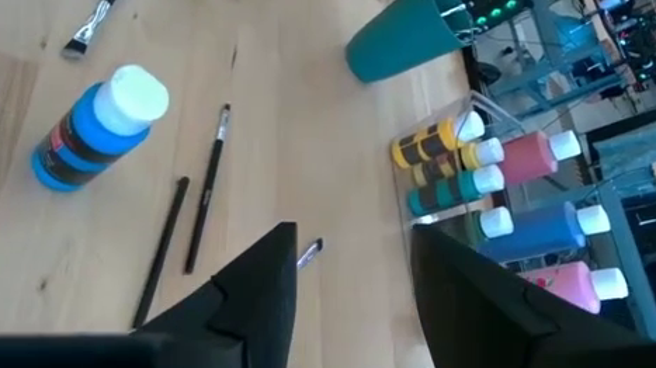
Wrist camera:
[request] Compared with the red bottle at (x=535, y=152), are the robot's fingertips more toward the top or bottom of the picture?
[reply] bottom
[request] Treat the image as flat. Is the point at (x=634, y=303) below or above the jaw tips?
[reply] below
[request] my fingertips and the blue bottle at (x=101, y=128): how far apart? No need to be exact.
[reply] 15 cm
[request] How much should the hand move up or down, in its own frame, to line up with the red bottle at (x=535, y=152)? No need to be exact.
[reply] 10 cm down
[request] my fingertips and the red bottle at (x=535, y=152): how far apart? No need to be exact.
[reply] 44 cm
